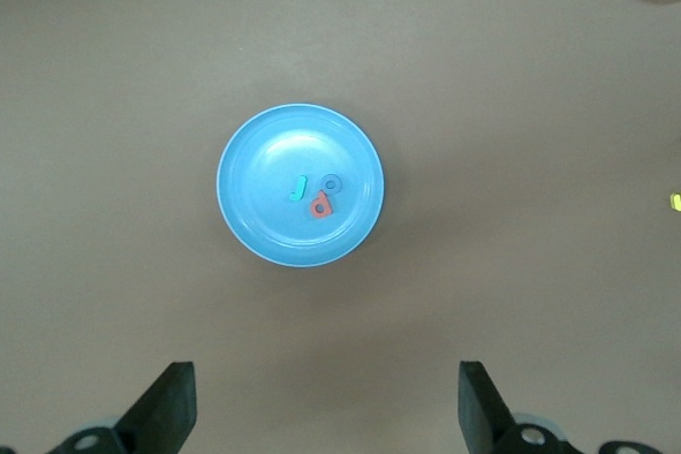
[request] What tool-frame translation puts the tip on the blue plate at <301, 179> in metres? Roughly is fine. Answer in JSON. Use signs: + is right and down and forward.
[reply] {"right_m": -0.06, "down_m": -0.06, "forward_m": 0.39}
